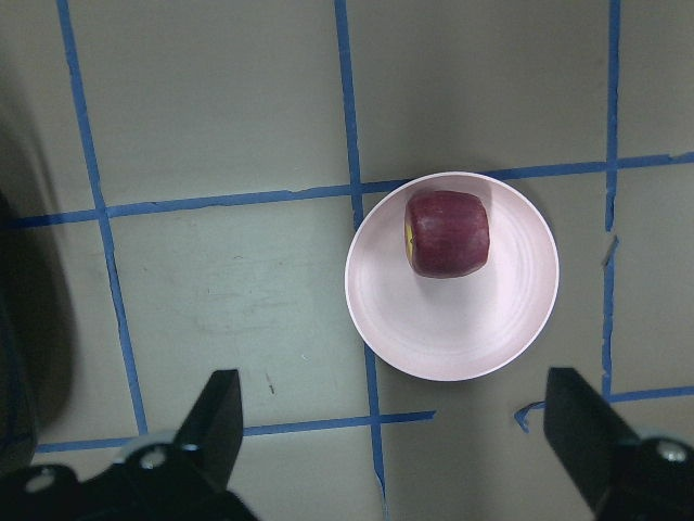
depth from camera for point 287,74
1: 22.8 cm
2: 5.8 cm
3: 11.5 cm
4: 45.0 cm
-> 4
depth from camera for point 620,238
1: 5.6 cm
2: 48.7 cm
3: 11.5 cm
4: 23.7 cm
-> 2
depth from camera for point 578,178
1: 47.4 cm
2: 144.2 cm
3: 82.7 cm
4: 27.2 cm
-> 1
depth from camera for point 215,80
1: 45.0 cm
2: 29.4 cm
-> 1
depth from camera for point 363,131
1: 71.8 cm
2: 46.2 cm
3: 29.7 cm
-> 2
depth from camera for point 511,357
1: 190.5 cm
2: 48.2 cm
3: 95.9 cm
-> 2
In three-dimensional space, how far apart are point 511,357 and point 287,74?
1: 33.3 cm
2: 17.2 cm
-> 1
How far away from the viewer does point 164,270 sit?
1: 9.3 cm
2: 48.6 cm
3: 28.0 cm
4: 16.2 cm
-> 2
